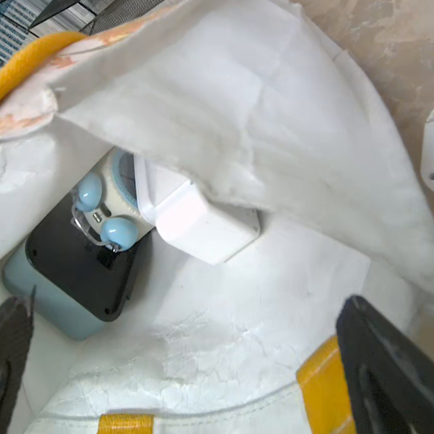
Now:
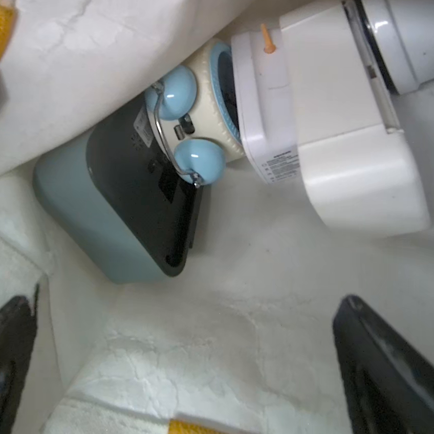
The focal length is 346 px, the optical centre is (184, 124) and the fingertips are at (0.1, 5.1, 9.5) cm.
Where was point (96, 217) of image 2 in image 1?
[44, 290]
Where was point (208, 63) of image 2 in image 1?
[110, 165]
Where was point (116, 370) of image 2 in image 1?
[70, 394]
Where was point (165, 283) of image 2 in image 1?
[110, 329]
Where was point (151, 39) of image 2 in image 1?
[47, 173]
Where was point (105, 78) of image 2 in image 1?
[26, 203]
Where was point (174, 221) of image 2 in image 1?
[117, 282]
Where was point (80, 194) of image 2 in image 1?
[29, 276]
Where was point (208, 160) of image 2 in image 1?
[121, 231]
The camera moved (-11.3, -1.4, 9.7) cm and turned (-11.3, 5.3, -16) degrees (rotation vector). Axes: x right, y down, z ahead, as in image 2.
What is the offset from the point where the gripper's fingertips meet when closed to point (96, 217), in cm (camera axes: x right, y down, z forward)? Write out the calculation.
Match in image 1: (44, 290)
Lens distortion: small
Without the rotation = (44, 290) rotated by (11.3, -5.3, 16) degrees = (-16, 171)
Disparity in x = -16 - 96 = -112 px
Pixels from centre = -16 - 184 = -200 px
Depth = (focal length * move right - pixels from centre * move ahead) / disparity = (346 * (-11.3) - (-200) * 9.7) / (-112) = (-3909.8 - (-1940)) / (-112) = -1969.8 / (-112) = 17.6 cm
Right of the camera ≈ -4.5 cm
Down from the camera ≈ 4.4 cm
From the fingertips = (right, down, depth) - fingertips = (-4.5, 4.4, 17.6) - (0.1, 5.1, 9.5) = (-4.6, -0.7, 8.1) cm
Would closing now pinch that exact spot? no
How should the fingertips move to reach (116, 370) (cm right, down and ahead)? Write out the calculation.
Match in image 1: (70, 394)
Lens distortion: small
Without the rotation = (70, 394) rotated by (11.3, -5.3, 16) degrees = (-8, 266)
Disparity in x = -8 - 116 = -124 px
Pixels from centre = -8 - 184 = -192 px
Depth = (focal length * move right - pixels from centre * move ahead) / disparity = (346 * (-11.3) - (-192) * 9.7) / (-124) = (-3909.8 - (-1862.4)) / (-124) = -2047.4 / (-124) = 16.5 cm
Right of the camera ≈ -3.3 cm
Down from the camera ≈ 11.0 cm
From the fingertips = (right, down, depth) - fingertips = (-3.3, 11.0, 16.5) - (0.1, 5.1, 9.5) = (-3.4, 5.9, 7.0) cm
Would closing now pinch that exact spot? no
